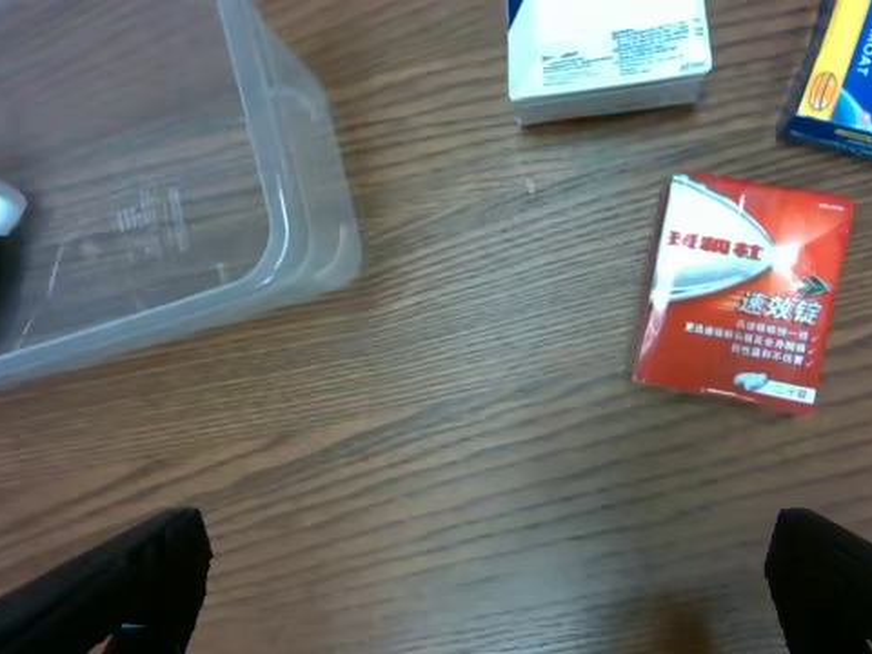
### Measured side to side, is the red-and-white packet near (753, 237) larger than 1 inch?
yes

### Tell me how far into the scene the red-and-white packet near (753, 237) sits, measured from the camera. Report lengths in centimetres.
23.4 centimetres

